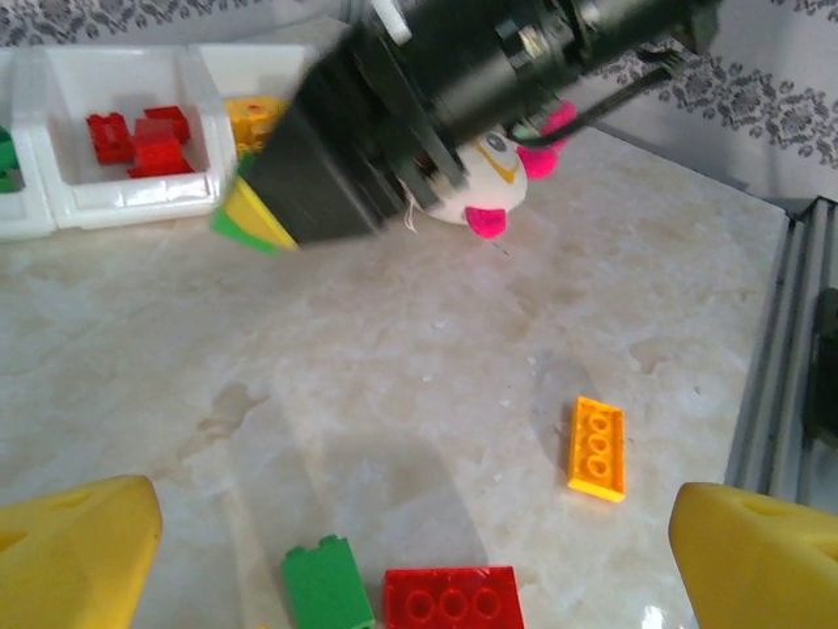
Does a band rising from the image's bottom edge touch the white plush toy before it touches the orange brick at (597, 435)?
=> no
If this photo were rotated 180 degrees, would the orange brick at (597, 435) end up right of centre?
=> no
